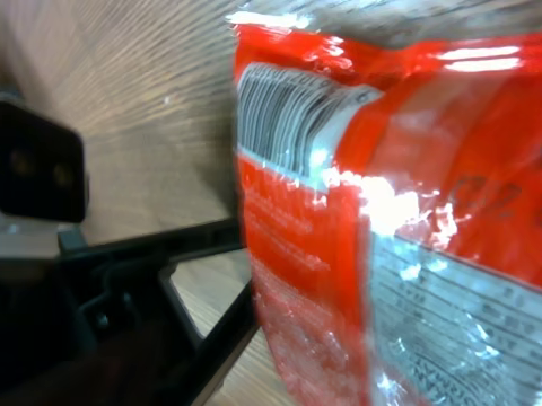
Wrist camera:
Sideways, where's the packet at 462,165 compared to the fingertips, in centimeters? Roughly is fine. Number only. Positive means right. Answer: 2
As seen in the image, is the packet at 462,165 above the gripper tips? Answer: yes
